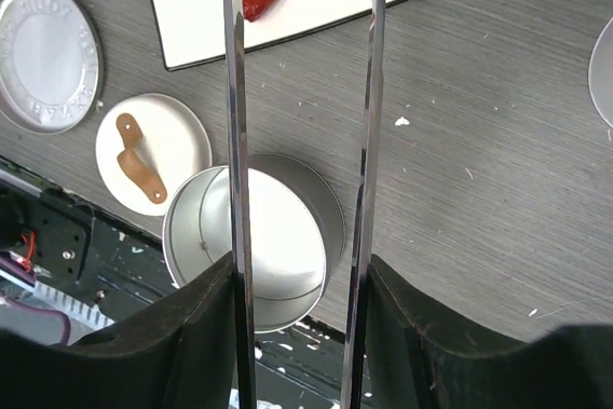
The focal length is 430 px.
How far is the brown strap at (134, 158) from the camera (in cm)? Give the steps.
Actual size ≈ 7.8 cm
Edges: (117, 119), (154, 203)
Size in pixels = √((154 - 117)² + (203 - 119)²) = 92 px
Distance = focal length · actual size / size in pixels = 430 · 7.8 / 92 = 36.5 cm
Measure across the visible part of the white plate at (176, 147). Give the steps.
Actual size ≈ 10.7 cm
Edges: (110, 191), (188, 107)
Size in pixels = √((188 - 110)² + (191 - 107)²) = 115 px
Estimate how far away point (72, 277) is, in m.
0.45
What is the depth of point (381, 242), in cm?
35.5
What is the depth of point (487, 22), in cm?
29.6
